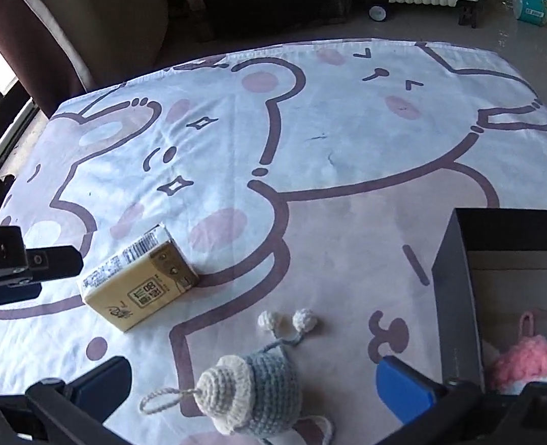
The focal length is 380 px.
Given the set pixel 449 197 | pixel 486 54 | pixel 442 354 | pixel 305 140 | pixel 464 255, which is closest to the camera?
pixel 464 255

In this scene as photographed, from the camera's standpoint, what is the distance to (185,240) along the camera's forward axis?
0.306m

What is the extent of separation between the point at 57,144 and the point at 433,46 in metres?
0.535

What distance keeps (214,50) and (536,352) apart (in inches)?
37.51

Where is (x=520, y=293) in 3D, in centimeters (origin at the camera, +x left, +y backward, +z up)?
(-17.9, -22.6, -4.6)

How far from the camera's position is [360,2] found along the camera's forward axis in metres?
0.917

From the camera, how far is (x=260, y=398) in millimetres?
175

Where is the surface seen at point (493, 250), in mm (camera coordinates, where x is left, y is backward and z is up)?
(-148, -223, -15)

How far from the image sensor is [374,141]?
13.59 inches

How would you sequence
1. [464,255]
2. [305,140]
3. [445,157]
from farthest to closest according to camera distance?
[305,140] > [445,157] > [464,255]

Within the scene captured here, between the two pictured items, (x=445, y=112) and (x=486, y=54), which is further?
(x=486, y=54)

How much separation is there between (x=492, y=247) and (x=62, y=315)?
1.112ft

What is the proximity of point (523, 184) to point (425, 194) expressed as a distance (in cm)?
10.3

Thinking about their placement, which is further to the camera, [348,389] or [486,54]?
[486,54]

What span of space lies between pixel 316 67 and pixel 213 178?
21.2 centimetres

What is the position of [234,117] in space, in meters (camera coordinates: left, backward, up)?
(0.042, -0.406, 0.117)

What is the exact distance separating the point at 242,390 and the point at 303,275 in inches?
4.34

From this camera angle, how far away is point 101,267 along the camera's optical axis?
23.8 centimetres

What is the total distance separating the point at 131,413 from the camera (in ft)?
0.726

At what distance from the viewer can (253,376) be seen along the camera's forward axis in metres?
0.181

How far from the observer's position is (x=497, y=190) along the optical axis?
289mm

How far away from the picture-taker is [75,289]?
29.6 cm

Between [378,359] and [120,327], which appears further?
[120,327]
